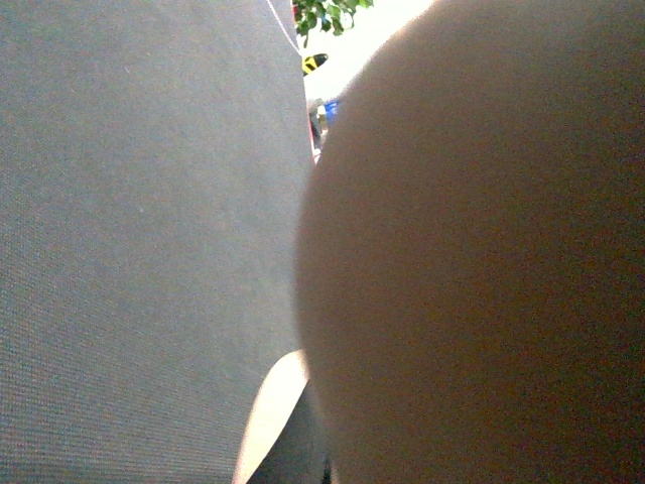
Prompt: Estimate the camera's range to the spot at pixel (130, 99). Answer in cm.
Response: 36.7 cm.

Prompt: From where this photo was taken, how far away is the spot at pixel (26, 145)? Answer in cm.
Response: Roughly 22.3 cm from the viewpoint.

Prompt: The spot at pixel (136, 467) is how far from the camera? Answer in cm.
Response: Close to 24.3 cm.

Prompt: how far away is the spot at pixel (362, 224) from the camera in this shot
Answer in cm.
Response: The depth is 5.4 cm.

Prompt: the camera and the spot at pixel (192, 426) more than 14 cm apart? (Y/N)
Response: Y

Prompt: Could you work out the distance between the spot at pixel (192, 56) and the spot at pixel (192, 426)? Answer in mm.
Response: Approximately 456 mm.

